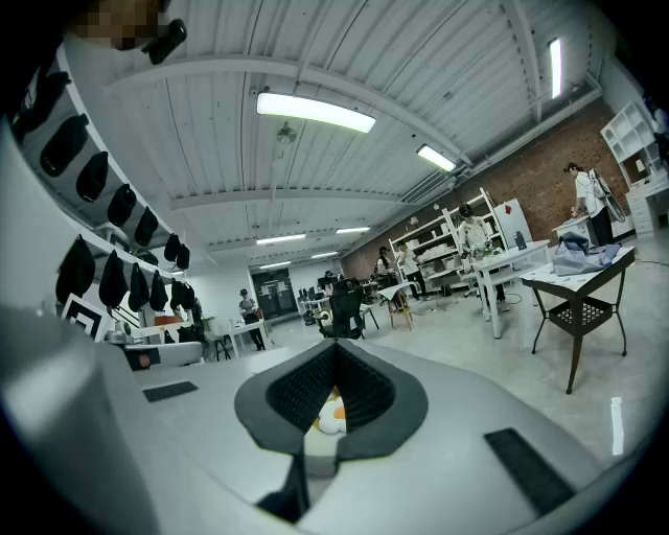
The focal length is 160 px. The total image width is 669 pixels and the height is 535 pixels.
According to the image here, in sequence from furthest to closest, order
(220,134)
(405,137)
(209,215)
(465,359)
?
(209,215) > (405,137) > (220,134) > (465,359)

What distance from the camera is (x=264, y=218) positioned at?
11.167 ft

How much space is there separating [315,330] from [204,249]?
11.934 feet

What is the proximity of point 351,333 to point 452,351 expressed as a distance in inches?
46.43

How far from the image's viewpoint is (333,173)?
260.7 centimetres

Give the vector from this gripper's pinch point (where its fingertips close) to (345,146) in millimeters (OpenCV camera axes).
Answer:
(148, -1756, 1941)

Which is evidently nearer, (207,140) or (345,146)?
(207,140)

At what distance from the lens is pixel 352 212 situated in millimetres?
4380

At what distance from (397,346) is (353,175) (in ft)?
9.73

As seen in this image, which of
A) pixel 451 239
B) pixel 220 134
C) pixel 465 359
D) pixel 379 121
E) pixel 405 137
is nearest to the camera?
pixel 465 359

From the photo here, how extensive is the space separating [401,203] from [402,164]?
1427mm

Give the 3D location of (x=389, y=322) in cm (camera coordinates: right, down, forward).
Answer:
(109.6, 125.3, 303.8)

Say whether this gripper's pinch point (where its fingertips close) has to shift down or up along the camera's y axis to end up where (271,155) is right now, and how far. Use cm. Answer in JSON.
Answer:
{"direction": "up", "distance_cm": 151.4}

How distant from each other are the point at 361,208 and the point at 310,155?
2.43m

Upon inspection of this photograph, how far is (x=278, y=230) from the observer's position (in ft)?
13.68

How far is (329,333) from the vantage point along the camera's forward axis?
6.542ft

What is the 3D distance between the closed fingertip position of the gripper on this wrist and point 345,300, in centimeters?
182.0

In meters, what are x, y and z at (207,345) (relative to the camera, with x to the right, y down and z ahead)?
(-3.581, 2.345, 3.387)

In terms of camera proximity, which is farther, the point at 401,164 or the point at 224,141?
the point at 401,164

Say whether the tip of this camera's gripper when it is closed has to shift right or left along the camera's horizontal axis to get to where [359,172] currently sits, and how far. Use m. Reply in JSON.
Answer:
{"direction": "right", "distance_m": 0.441}

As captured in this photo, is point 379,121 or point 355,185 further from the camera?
point 355,185

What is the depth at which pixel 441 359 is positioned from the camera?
4.158ft

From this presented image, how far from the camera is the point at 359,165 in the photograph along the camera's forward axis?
99.67 inches

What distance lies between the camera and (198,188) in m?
1.84

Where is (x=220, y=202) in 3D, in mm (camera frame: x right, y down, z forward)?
(-1833, -938, 2091)

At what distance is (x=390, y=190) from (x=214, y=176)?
3679 mm

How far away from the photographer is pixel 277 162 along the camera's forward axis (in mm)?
1702
